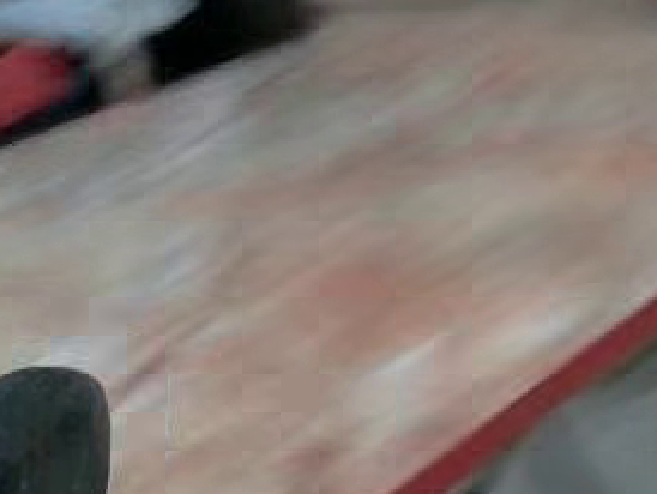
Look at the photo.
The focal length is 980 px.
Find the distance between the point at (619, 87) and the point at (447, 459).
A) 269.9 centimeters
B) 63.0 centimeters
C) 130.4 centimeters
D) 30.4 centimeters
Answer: B
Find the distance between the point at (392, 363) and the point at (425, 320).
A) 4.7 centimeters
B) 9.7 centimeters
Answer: A
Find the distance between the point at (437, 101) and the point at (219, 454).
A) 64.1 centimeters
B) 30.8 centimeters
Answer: A
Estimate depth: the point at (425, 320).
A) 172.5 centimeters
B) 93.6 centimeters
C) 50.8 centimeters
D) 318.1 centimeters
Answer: C
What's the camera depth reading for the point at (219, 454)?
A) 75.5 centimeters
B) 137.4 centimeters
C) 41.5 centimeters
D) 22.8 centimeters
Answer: C
